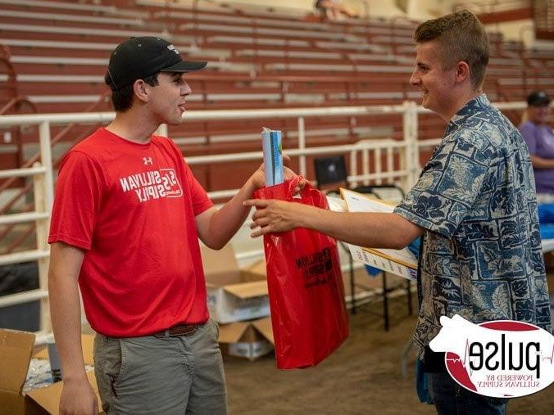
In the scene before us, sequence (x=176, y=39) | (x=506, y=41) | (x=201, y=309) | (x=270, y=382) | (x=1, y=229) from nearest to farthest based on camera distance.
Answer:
1. (x=201, y=309)
2. (x=270, y=382)
3. (x=1, y=229)
4. (x=176, y=39)
5. (x=506, y=41)

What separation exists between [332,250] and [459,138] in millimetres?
514

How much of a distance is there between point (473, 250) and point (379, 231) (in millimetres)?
203

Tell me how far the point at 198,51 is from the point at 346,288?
6183 millimetres

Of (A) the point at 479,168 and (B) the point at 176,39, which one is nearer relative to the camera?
(A) the point at 479,168

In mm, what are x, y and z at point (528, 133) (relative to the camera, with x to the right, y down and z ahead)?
(1831, -538, 5151)

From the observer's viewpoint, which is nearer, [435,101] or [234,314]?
[435,101]

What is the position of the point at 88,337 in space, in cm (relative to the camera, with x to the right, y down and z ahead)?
(-70, 48, 263)

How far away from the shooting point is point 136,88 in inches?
65.9

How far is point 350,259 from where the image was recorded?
5.06m

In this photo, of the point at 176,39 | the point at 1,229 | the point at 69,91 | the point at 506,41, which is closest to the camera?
the point at 1,229

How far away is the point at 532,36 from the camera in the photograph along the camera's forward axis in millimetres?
19883

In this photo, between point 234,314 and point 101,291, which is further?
point 234,314

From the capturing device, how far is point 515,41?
1859 centimetres

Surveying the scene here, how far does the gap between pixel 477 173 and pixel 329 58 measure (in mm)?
11423

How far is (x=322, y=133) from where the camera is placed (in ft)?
35.0

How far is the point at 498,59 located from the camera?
15748mm

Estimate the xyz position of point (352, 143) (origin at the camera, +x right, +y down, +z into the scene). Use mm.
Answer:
(947, -798, 8821)

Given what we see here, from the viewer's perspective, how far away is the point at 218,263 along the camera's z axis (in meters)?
4.34

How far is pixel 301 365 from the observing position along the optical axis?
67.3 inches

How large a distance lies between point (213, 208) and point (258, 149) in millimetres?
6841

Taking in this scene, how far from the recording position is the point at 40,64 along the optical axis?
8.36 metres

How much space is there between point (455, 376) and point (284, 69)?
9.79 metres
